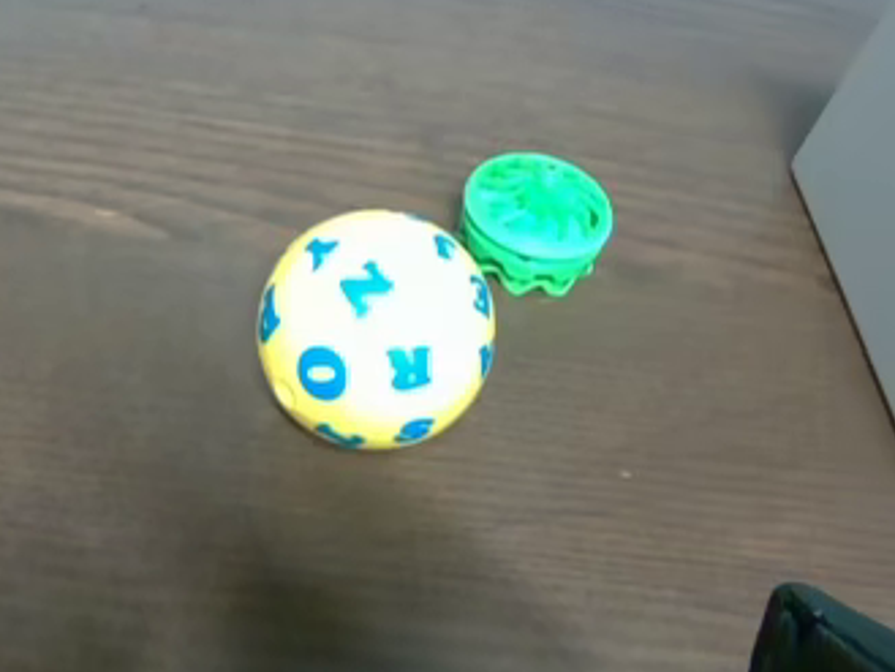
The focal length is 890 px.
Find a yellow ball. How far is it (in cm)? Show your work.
Location: (376, 308)
Endpoints: (375, 210), (375, 447)
Size in pixels = 447 - 210 = 237 px
Real size ≈ 6.2 cm
Depth = focal length · real size / size in pixels = 890 · 6.2 / 237 = 23.3 cm
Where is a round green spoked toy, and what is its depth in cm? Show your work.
Location: (539, 219)
Endpoints: (463, 224), (610, 224)
Size in pixels = 610 - 463 = 147 px
Real size ≈ 5.1 cm
Depth = focal length · real size / size in pixels = 890 · 5.1 / 147 = 30.9 cm
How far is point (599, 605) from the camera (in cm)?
23.4
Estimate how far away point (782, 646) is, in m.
0.093
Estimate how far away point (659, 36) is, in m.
0.439
